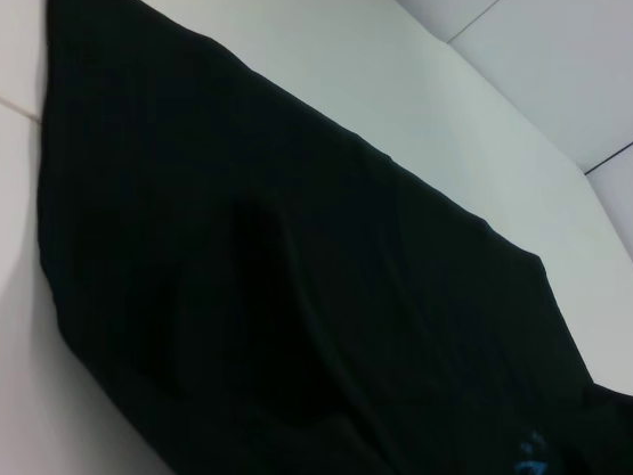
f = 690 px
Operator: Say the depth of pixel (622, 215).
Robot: about 111 centimeters
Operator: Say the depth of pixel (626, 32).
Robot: about 98 centimeters
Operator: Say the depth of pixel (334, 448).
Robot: about 30 centimeters
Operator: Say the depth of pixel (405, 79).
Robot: about 72 centimeters
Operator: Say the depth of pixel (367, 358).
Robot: about 37 centimeters
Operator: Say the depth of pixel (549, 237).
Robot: about 79 centimeters
